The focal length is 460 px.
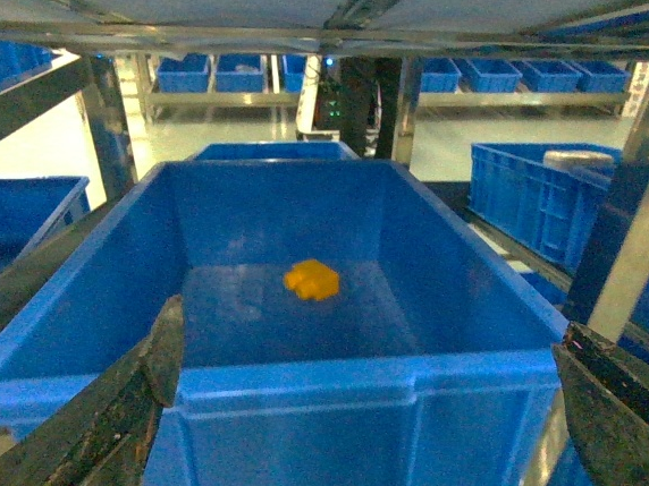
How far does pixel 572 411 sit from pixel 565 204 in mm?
746

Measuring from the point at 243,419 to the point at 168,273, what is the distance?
1.343ft

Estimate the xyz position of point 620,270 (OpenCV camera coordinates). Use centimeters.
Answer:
(24.8, 2.3, 38.0)

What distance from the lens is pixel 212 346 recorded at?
55.2 cm

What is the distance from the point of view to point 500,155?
972 mm

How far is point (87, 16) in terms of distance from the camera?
0.429m

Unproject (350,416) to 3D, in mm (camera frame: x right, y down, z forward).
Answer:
(14, 96, 250)

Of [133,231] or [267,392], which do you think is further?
[133,231]

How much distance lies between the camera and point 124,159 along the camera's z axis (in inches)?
39.87

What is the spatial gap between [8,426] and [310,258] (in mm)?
523

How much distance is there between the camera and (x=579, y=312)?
1.383 ft

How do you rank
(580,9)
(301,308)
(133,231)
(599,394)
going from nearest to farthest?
(599,394)
(580,9)
(133,231)
(301,308)

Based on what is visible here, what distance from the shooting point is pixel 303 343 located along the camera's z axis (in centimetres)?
55.5

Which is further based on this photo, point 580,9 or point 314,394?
point 580,9

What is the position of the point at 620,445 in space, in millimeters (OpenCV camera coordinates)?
(54, 37, 82)

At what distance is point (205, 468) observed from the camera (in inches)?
10.09

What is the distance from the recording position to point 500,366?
0.251m

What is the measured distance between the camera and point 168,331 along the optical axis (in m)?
0.090

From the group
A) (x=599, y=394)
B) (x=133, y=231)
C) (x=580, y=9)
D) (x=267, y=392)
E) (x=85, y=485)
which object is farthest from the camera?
(x=133, y=231)

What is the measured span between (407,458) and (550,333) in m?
0.118

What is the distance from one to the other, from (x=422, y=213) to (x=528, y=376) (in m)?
0.301

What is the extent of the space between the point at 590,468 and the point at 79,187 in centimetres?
122.8

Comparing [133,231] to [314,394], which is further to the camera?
[133,231]
